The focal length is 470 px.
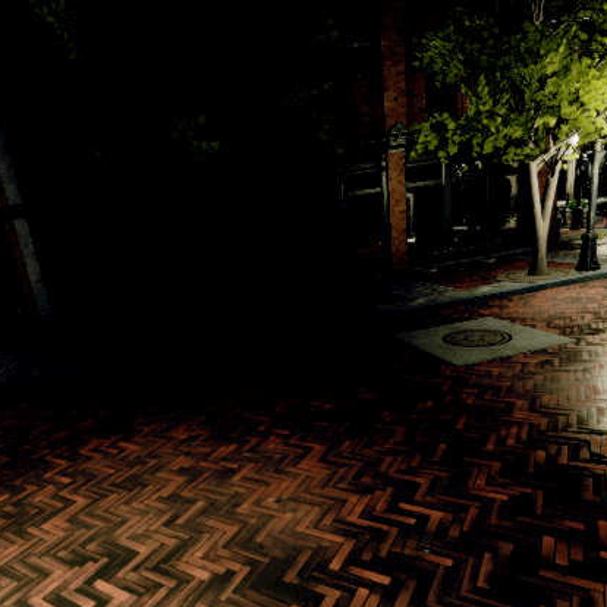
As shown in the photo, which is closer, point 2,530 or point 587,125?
point 2,530

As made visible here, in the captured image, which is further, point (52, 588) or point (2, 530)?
point (2, 530)

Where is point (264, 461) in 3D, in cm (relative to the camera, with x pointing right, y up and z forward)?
(-44, -172, 484)

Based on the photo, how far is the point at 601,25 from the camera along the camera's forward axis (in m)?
10.2

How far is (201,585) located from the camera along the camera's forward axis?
3126 mm

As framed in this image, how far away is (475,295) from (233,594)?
30.2 feet

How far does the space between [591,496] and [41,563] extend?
4.54m

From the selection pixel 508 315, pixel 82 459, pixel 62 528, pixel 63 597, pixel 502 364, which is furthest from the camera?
pixel 508 315

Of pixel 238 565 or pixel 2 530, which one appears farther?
pixel 2 530

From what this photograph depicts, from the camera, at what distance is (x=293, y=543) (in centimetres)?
353

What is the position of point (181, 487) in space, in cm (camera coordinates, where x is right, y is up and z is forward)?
(-126, -189, 444)

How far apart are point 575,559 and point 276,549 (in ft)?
6.82

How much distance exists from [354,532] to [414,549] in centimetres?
47

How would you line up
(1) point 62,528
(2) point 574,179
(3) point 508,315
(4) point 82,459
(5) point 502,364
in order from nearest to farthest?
(1) point 62,528 → (4) point 82,459 → (5) point 502,364 → (3) point 508,315 → (2) point 574,179

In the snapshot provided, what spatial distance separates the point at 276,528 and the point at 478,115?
9.28m

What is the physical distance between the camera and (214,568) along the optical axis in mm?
3294

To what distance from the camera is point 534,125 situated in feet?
36.3

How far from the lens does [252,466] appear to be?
4732 millimetres

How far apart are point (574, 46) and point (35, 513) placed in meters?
12.7

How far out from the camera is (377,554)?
11.0ft

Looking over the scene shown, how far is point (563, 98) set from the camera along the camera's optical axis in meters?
10.3

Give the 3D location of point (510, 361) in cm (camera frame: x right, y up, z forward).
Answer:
(293, -91, 710)

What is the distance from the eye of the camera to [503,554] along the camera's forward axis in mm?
3289
